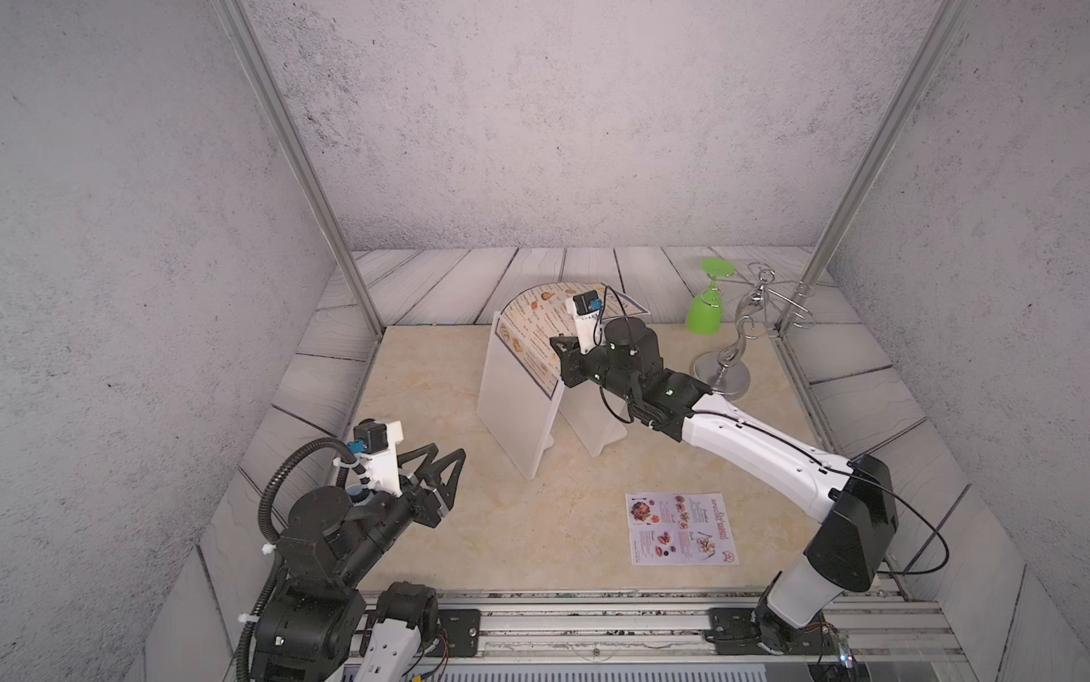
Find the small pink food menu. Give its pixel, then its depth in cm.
(683, 528), 87.1 cm
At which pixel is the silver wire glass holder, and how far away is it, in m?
(779, 305), 0.913 m
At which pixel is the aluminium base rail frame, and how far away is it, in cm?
(642, 627), 75.8 cm
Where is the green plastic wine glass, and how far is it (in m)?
(704, 310), 1.029 m
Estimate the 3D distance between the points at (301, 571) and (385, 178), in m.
0.81
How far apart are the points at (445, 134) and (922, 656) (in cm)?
128.7
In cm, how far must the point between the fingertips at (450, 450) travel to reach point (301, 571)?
22.8
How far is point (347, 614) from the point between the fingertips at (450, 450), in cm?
22.9
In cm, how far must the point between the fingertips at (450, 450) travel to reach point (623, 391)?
26.1
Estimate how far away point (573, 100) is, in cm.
83.3
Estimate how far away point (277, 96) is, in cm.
80.3
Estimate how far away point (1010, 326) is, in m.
0.64
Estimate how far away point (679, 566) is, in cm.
82.7
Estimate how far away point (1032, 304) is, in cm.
61.1
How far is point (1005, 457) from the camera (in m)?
0.66
